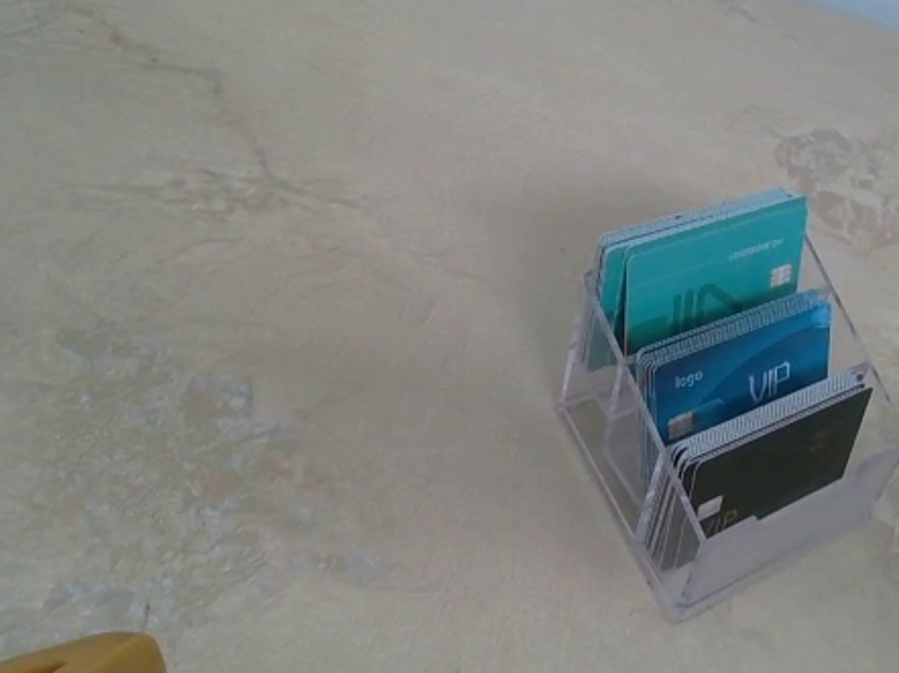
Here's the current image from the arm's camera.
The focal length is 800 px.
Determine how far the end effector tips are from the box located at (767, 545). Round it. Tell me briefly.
Straight-line range from the fingertips to the box located at (767, 545): 21 centimeters.
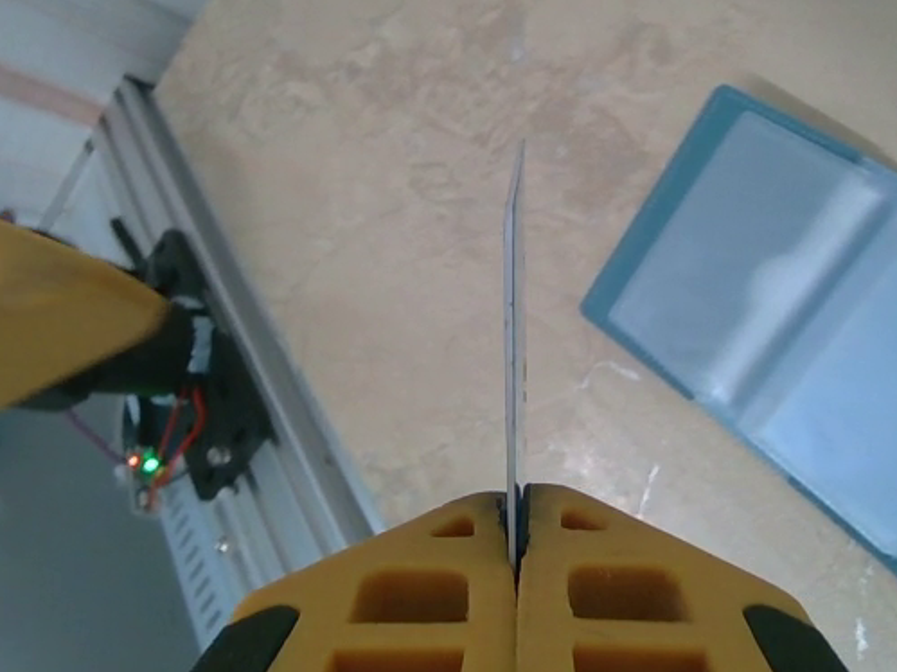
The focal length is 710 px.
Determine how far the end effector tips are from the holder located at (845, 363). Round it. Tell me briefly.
Straight-line range from the fingertips to the holder located at (845, 363): 17 centimeters.
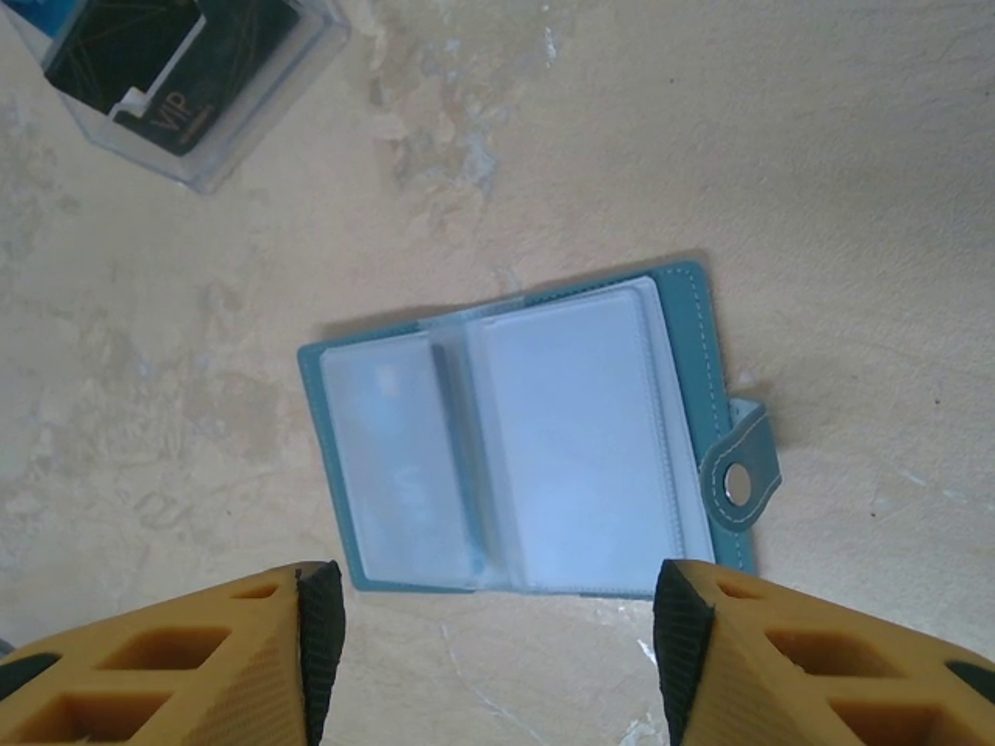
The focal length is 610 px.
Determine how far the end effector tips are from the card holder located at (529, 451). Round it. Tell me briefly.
Straight-line range from the fingertips to the card holder located at (529, 451): 11 centimeters.
